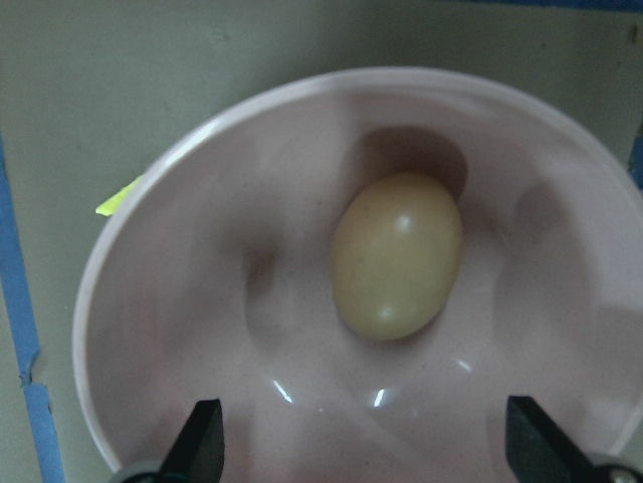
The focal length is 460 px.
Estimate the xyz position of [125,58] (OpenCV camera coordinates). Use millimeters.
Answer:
(-65, -59, 151)

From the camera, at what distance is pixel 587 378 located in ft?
0.467

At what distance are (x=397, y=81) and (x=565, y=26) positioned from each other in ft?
0.325

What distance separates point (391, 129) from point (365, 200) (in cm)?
2.3

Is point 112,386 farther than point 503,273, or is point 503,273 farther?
point 503,273

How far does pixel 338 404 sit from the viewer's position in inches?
7.26

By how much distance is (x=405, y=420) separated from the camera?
178mm

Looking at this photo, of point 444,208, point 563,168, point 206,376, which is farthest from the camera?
point 206,376

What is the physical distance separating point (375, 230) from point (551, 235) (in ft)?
0.180

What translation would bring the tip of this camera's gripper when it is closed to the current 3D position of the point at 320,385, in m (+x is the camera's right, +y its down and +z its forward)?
(-0.014, -0.001, 0.025)

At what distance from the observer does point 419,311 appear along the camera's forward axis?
14.6 cm

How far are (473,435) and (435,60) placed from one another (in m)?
0.131

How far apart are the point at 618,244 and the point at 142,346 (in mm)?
133

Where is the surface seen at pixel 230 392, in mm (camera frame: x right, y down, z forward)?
(-35, 55, 169)

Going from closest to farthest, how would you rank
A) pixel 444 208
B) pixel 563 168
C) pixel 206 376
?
pixel 563 168 → pixel 444 208 → pixel 206 376

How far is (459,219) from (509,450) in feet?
0.239

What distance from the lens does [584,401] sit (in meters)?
0.142

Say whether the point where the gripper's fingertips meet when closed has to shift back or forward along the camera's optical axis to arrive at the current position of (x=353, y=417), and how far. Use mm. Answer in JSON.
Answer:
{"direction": "forward", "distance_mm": 22}

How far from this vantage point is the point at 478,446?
0.529 ft

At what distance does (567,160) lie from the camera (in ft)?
0.369

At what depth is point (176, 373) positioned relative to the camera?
0.149 meters

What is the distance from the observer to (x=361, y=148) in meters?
0.155

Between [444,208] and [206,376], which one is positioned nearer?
[444,208]

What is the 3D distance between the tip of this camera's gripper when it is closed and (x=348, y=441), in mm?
25

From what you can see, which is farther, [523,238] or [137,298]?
[523,238]

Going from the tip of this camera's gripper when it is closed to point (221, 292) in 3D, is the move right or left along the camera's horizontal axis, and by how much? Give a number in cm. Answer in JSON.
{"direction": "left", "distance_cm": 4.9}

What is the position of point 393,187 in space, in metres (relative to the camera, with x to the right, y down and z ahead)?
(0.021, -0.016, 0.144)
